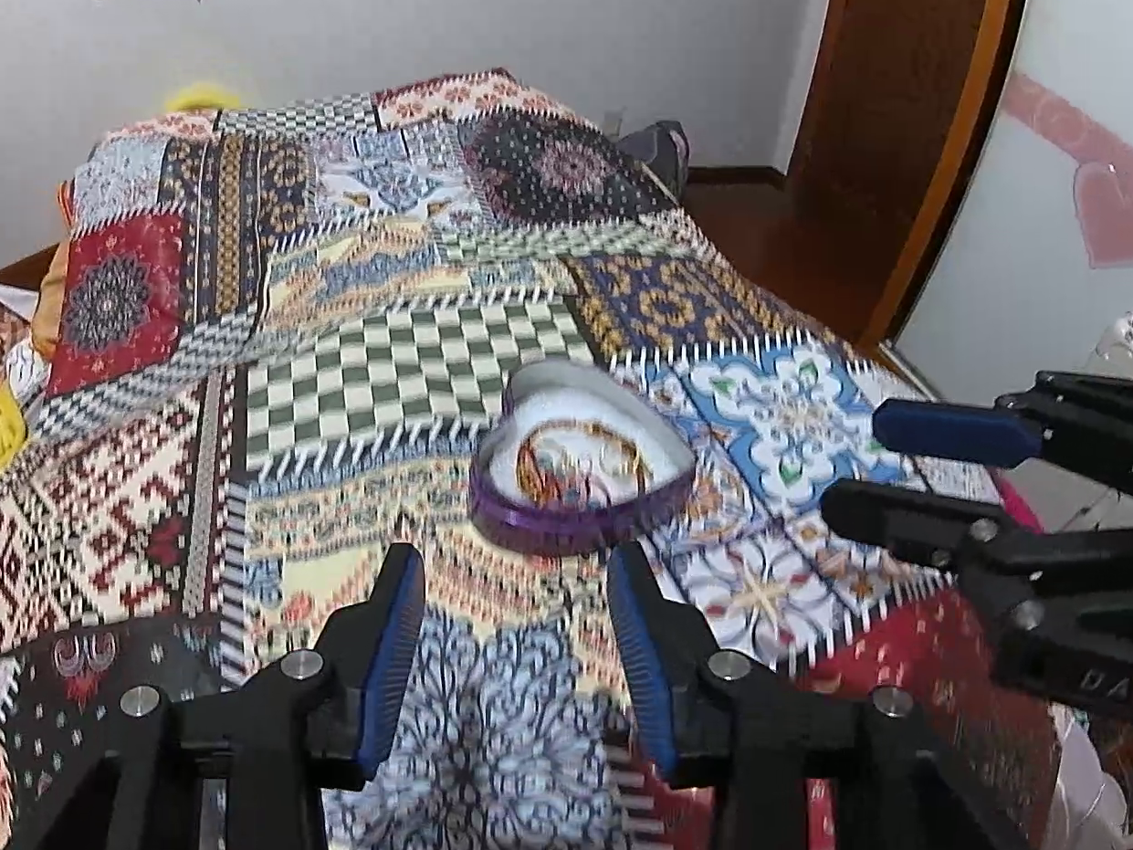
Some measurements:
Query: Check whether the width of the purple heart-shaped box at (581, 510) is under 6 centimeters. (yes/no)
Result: no
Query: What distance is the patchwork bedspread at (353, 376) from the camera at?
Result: 29.7 centimeters
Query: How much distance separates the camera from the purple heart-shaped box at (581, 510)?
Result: 21.8 centimeters
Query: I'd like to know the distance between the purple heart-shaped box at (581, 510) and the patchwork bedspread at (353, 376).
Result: 15.1 centimeters
